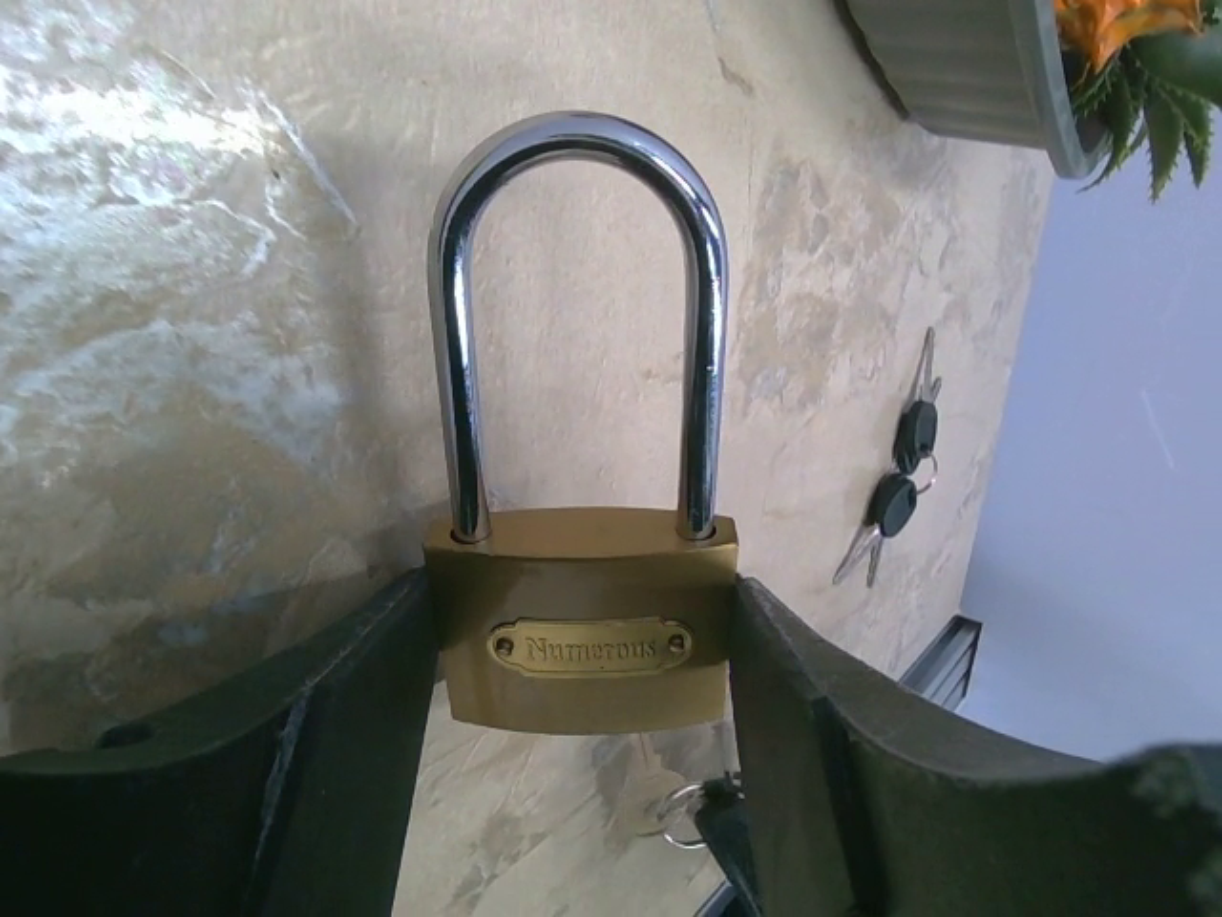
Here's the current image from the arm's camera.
<question>teleop here, will the brass padlock @ (583,616) fit between the pads at 10 cm open?
[A] No [B] Yes</question>
<answer>B</answer>
<question>Which lies at a shorter distance from the camera: the key @ (919,421) or the steel shackle @ (566,134)?
[A] the steel shackle [B] the key</question>
<answer>A</answer>
